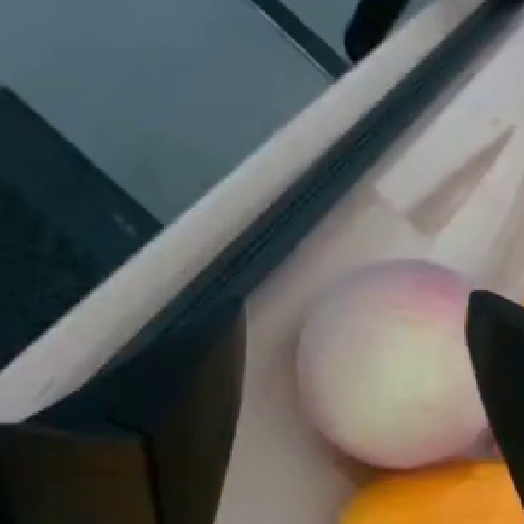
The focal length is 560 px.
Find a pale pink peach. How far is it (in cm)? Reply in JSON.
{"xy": [390, 362], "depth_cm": 18.9}
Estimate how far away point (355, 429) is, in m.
0.19
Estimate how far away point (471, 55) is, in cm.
34.4
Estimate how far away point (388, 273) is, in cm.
21.1
